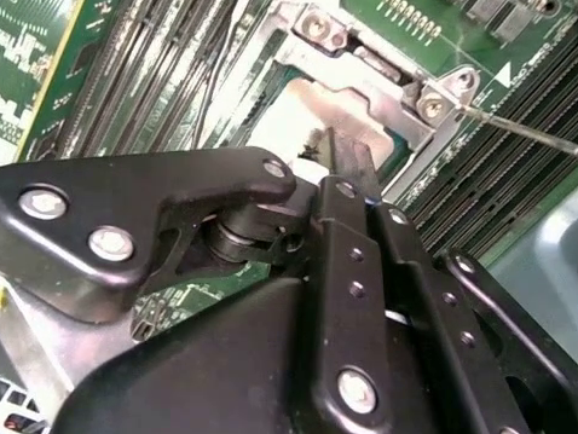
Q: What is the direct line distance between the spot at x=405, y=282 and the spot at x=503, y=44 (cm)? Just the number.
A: 9.5
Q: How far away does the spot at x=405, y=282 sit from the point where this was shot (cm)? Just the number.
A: 10.0
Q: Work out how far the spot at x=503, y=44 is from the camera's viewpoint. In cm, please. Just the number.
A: 14.8
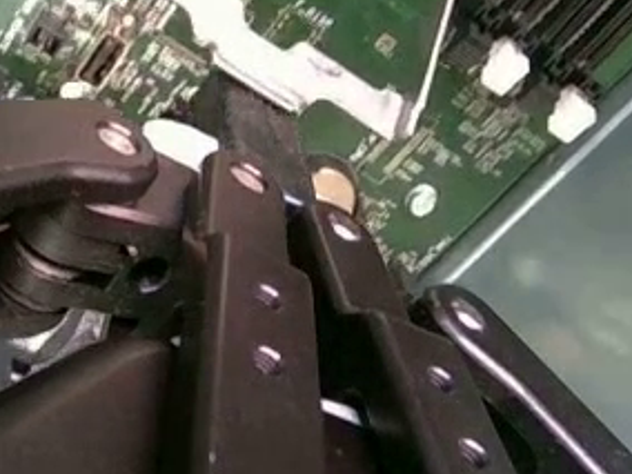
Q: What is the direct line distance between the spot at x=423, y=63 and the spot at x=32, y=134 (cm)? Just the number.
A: 12.7
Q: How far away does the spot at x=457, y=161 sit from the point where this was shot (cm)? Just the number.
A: 22.6
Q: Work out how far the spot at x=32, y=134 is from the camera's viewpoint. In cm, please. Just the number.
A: 10.1
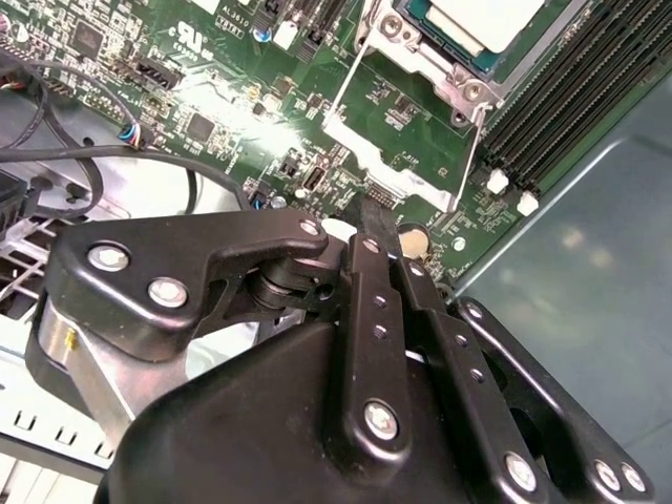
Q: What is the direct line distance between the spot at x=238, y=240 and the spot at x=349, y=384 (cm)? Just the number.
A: 4.4
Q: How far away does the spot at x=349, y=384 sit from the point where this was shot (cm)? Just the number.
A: 6.6
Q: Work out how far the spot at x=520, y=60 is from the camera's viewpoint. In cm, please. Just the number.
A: 18.1
